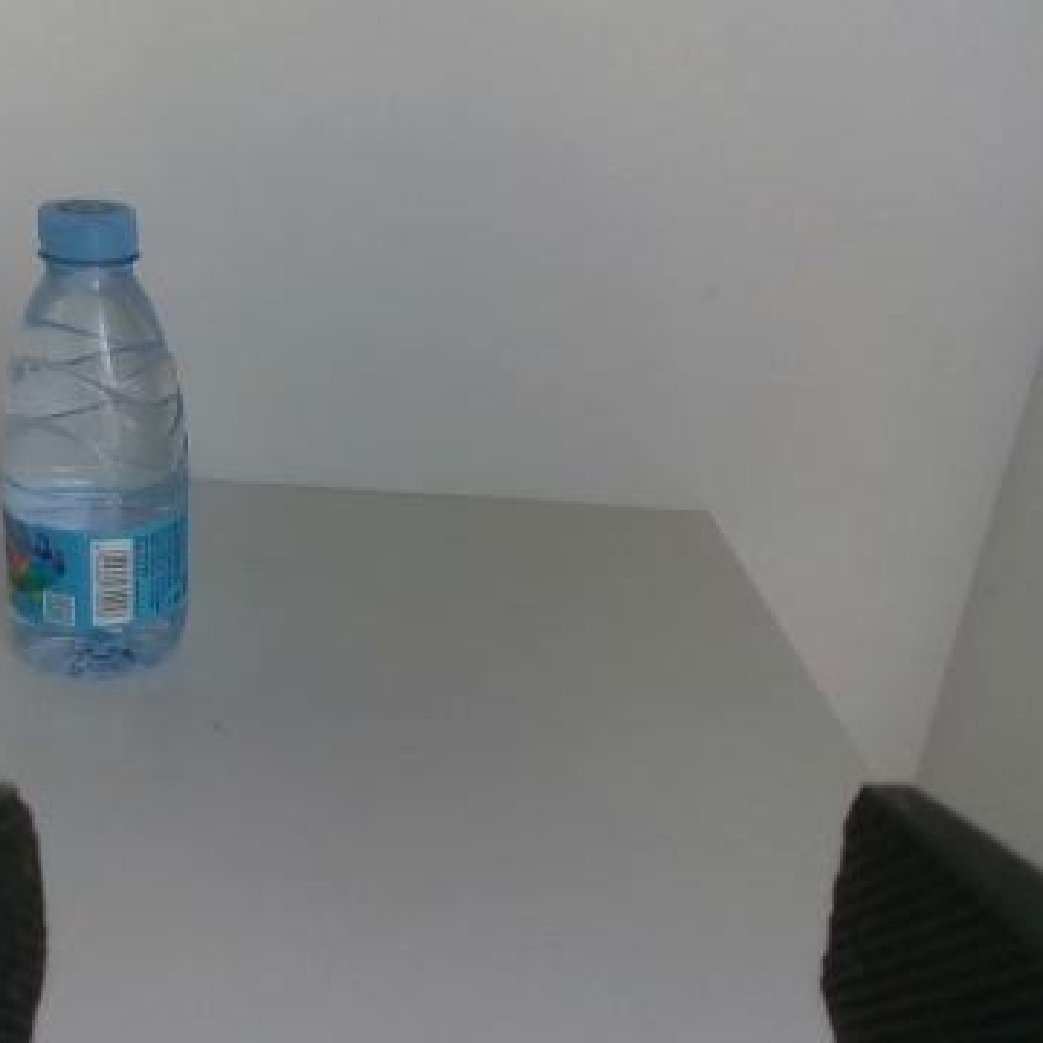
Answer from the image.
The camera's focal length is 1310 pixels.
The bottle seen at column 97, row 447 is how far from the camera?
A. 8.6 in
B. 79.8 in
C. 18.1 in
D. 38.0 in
C. 18.1 in
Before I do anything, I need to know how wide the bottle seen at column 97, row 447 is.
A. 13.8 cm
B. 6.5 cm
B. 6.5 cm
